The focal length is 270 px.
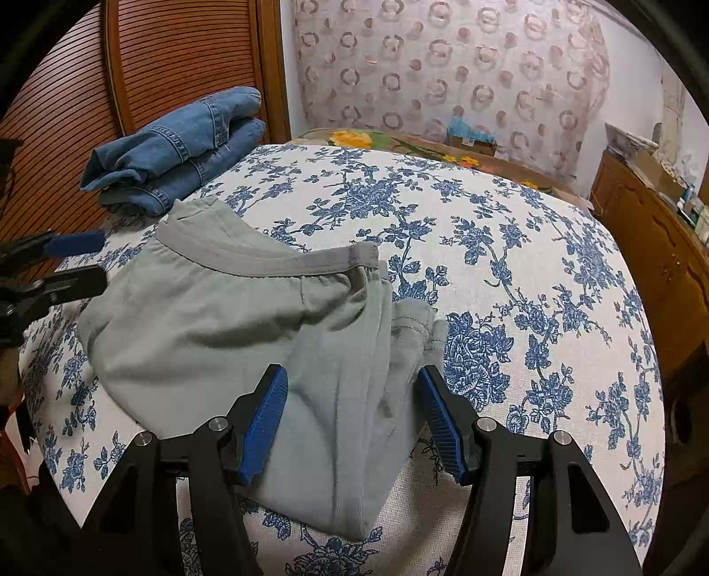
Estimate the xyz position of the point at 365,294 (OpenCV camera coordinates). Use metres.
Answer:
(0.007, -0.005, 0.138)

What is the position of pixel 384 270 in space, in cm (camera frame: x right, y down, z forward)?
(2.1, -2.0, 16.6)

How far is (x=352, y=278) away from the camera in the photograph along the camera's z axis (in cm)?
14.3

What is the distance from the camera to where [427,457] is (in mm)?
106

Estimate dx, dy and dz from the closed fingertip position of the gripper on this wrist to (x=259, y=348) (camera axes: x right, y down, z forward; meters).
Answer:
(-0.049, -0.013, 0.006)

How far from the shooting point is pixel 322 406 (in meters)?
0.108

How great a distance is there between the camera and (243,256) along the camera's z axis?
168mm

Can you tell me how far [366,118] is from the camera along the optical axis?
169.4cm

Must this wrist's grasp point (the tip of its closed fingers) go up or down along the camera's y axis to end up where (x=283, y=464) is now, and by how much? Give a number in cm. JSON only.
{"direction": "down", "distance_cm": 2.9}

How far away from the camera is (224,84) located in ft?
2.467

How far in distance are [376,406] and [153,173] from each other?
0.997 feet

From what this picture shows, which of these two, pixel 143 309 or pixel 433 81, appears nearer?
pixel 143 309

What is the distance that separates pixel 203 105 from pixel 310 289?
0.964 feet

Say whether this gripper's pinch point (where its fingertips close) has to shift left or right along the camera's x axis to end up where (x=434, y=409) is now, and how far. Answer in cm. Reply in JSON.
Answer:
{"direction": "right", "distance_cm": 3.0}

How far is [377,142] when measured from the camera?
1.090 meters

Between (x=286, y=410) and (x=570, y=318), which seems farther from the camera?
(x=570, y=318)

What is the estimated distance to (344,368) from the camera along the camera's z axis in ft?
0.378

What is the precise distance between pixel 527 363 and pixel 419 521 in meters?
0.104

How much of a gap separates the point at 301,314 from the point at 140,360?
10.2 cm

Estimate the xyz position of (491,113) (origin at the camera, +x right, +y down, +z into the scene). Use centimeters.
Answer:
(92.9, -126.2, 131.9)

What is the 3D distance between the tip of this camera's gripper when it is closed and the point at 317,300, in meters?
0.043

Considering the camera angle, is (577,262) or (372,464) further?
(577,262)

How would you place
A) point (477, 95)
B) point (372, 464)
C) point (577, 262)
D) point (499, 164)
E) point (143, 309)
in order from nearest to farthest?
point (372, 464) < point (143, 309) < point (577, 262) < point (499, 164) < point (477, 95)

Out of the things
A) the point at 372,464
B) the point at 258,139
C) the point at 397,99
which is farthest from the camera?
the point at 397,99

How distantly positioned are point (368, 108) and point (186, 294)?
2051 mm

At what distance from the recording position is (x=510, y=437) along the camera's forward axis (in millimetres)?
65

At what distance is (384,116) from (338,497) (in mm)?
2110
